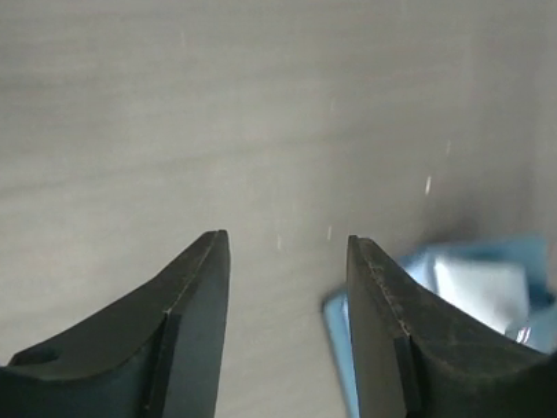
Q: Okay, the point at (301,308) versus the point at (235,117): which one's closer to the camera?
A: The point at (235,117)
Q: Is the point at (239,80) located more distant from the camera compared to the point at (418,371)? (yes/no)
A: Yes
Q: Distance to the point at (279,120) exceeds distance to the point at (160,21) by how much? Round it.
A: 2 inches
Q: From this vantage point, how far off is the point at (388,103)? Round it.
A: 14 inches
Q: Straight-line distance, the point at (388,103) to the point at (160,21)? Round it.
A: 6 inches
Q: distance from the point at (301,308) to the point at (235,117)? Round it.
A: 5 inches
